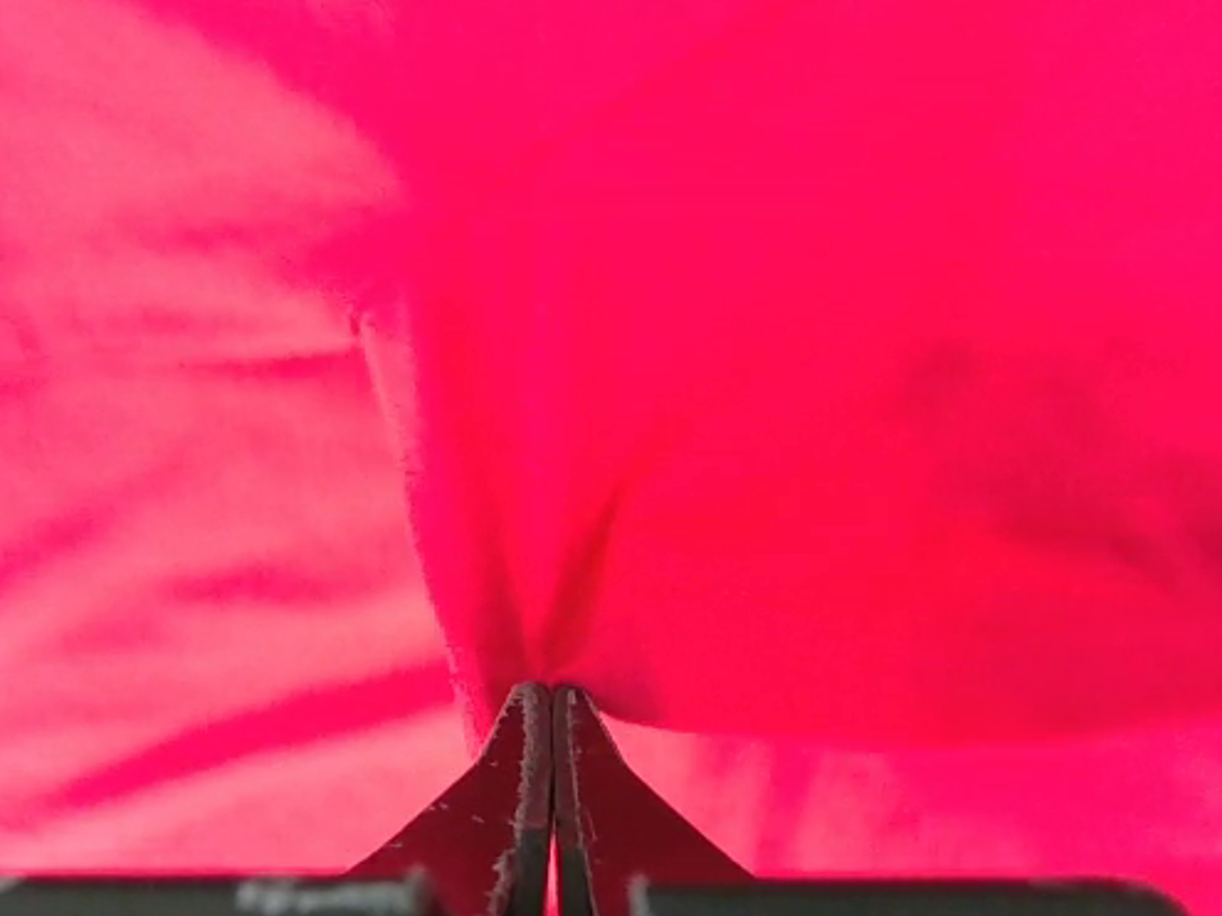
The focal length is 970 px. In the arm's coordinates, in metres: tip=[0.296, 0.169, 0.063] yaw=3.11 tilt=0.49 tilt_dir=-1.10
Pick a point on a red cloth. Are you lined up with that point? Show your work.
Red cloth: pixel (845, 351)
Spot straight below the gripper: (607, 594)
Gap right in the image ≈ 0.039 m
Gap up in the image ≈ 0.046 m
Image right, in the arm's axes = (cos(yaw), sin(yaw)) = (cos(3.11), sin(3.11)) = (-1.000, 0.032)
Image up, in the arm's axes = (-sin(yaw), cos(yaw)) = (-0.032, -1.000)
Move = gap right × image right + gap up × image up = 0.039 × (-1.000, 0.032) + 0.046 × (-0.032, -1.000) = (-0.040, -0.045) m
Goal = tip + move = (0.296, 0.169) + (-0.040, -0.045) = (0.256, 0.124) m
Length of the move = √((-0.040)² + (-0.045)²) = 0.060 m
Lined up (within 0.02 m)? 0.060 ≥ 0.02, so no
